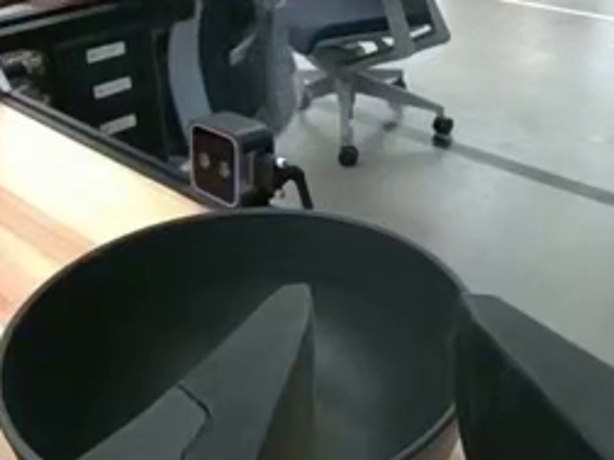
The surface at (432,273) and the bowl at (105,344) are 12.0cm apart.
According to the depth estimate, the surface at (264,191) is 45.0cm from the camera.
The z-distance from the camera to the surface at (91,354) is 28.2cm.
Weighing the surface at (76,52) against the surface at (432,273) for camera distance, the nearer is the surface at (432,273).
